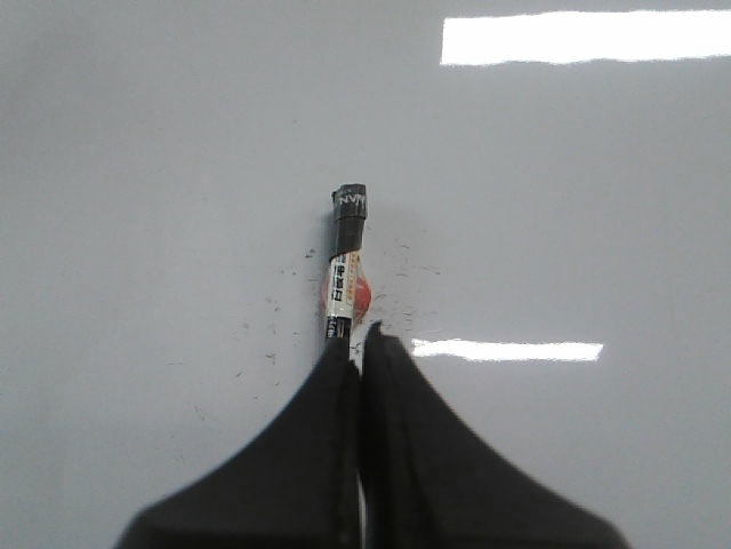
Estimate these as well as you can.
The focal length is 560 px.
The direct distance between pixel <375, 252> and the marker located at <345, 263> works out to 0.035 m.
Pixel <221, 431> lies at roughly 0.326 m from the camera.
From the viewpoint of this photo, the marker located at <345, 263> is 0.320 m away.
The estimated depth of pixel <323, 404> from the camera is 0.091 m.
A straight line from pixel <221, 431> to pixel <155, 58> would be 0.248 m long.
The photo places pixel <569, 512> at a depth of 0.062 m.
